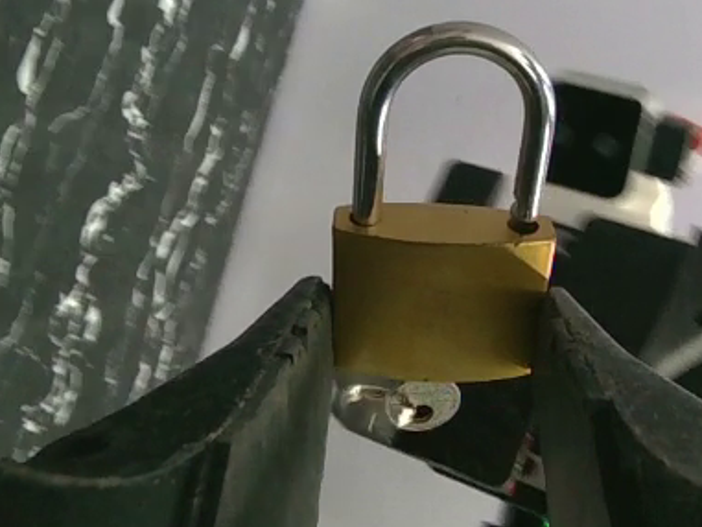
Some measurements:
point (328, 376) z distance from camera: 12.9 cm.
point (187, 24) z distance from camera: 52.3 cm.
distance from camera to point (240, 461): 7.8 cm.
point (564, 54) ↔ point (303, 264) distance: 31.7 cm.
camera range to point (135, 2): 45.8 cm.
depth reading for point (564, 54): 71.0 cm.
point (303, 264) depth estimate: 78.0 cm.
